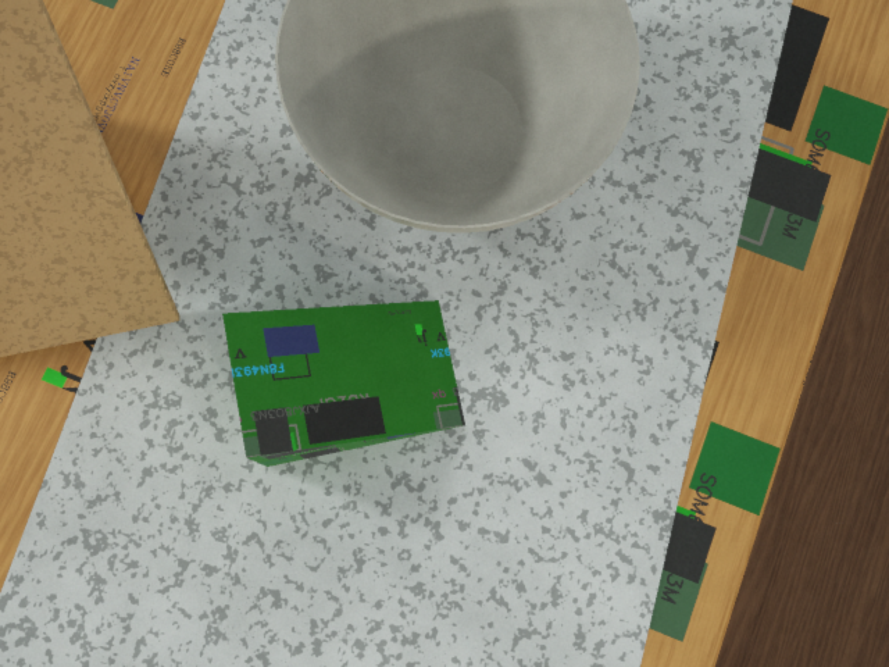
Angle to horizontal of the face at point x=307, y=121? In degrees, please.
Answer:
66°
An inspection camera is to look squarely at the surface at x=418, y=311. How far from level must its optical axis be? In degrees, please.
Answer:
61°
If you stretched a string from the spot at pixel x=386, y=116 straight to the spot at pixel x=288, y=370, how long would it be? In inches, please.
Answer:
5.5 inches
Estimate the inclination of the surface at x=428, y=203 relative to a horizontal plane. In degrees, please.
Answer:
50°
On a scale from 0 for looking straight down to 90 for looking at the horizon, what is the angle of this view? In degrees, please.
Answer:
12°
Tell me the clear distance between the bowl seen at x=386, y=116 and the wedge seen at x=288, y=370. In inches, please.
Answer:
1.6 inches
